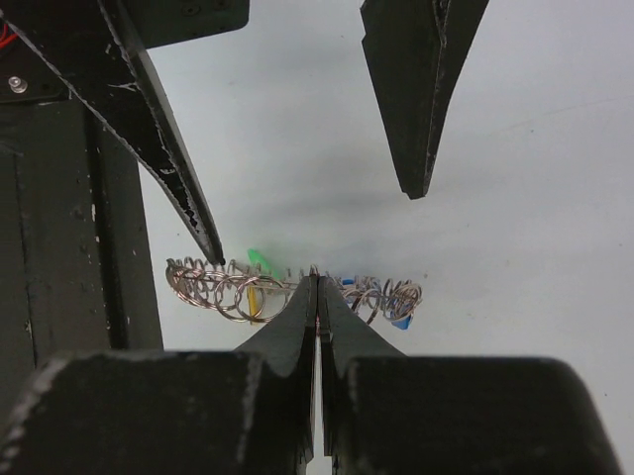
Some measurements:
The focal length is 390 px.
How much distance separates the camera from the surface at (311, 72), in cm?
39.4
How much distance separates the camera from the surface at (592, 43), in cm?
44.1
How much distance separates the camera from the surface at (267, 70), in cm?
38.9
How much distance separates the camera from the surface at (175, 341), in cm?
34.4
